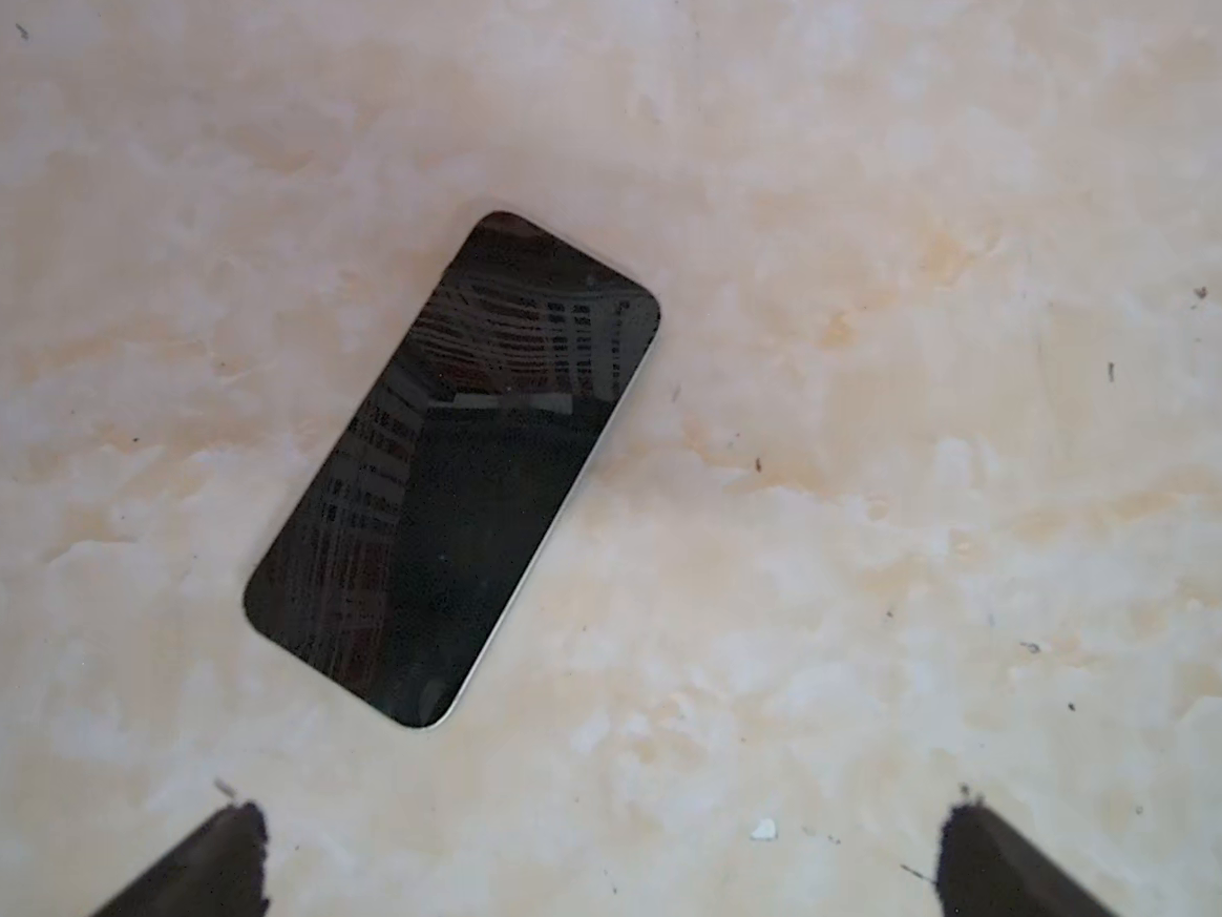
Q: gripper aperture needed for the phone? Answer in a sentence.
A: The width of the phone is 6.9 cm.
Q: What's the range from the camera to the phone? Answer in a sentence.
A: The picture puts the phone at a depth of 21.9 cm.
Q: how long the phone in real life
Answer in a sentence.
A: Measured end to end, the phone is approximately 14.5 cm.
